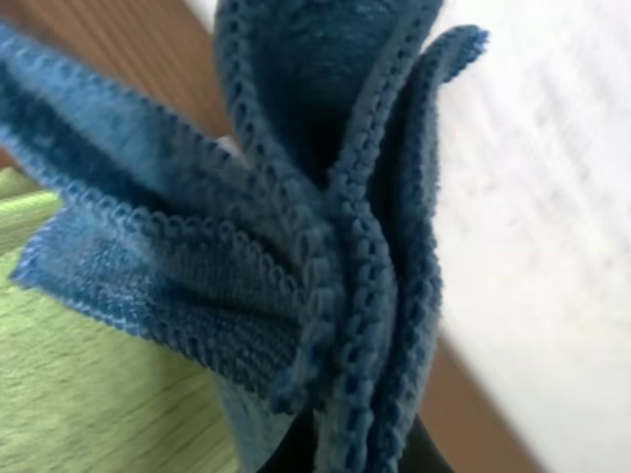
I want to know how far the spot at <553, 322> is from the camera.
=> 317 millimeters
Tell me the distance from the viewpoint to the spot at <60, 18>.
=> 234 millimeters
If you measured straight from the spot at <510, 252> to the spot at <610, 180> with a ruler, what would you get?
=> 88 millimeters
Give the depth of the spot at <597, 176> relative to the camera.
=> 228 millimeters
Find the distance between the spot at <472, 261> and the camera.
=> 326 millimeters
